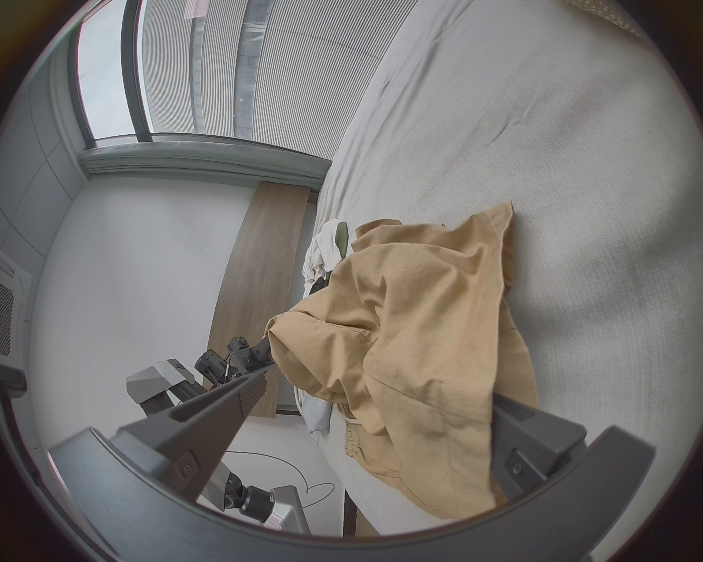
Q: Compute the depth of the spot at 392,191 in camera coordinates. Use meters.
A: 0.286 m
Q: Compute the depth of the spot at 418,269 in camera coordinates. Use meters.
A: 0.112 m
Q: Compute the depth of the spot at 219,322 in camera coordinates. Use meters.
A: 0.865 m
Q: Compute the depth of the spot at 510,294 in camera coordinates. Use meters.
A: 0.103 m
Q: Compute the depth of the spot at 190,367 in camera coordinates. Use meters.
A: 0.760 m
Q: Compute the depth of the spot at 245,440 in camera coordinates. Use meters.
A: 0.686 m
